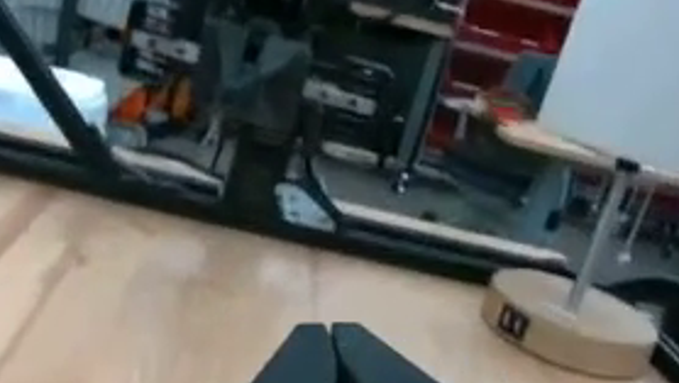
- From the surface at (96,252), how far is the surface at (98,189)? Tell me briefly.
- Measured in 3D, the distance from the surface at (96,252) to the surface at (98,189) is 13 cm.
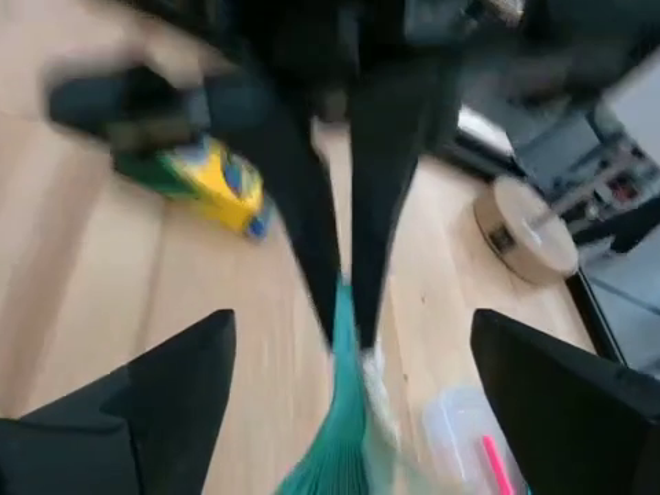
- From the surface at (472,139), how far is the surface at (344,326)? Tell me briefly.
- Measured in 3D, the distance from the surface at (472,139) to the surface at (344,326) is 54 cm.
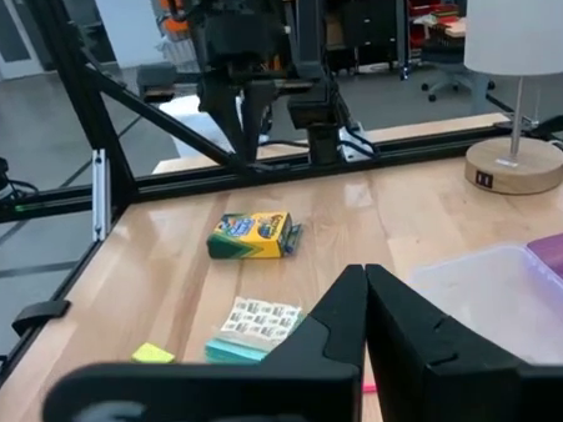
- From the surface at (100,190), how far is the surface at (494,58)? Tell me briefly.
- Measured in 3D, the distance from the surface at (100,190) to the surface at (494,58) is 61 cm.
